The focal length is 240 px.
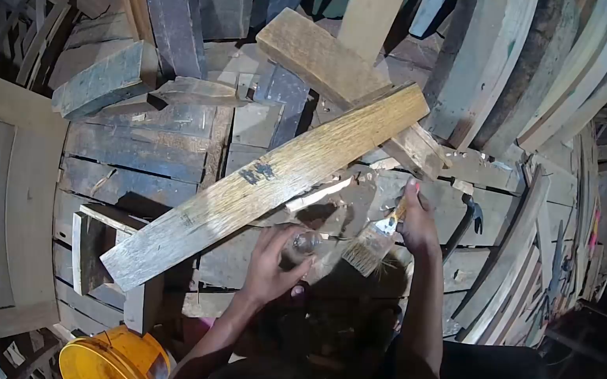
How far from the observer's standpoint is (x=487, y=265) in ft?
1.96

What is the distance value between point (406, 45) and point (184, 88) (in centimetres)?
59.9

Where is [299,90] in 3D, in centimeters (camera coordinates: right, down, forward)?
(-0.7, -21.2, 48.8)

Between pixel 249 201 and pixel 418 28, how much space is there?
63.1cm

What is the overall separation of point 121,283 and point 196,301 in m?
0.22

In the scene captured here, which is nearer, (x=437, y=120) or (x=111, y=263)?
(x=111, y=263)

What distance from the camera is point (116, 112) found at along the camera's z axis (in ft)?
1.63

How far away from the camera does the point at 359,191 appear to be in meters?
0.57

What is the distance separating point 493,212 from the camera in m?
0.62

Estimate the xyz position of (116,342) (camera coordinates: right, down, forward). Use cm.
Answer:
(-42.1, 36.1, 34.1)

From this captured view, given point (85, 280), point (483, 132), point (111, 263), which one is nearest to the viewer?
point (111, 263)

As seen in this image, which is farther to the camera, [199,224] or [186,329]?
[186,329]

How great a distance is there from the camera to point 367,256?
0.40 metres

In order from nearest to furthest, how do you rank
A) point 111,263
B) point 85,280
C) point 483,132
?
point 111,263, point 85,280, point 483,132

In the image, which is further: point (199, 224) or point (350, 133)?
point (350, 133)

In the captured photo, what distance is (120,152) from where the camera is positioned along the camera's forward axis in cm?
49.4

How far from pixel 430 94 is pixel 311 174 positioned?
1.165 feet

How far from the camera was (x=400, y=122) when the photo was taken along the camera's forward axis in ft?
1.46

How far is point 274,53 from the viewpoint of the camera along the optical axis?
17.18 inches

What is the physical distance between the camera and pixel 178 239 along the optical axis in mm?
359

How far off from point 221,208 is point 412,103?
1.394 ft

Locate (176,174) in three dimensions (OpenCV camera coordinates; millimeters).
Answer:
(-299, -35, 515)

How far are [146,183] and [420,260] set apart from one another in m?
0.62
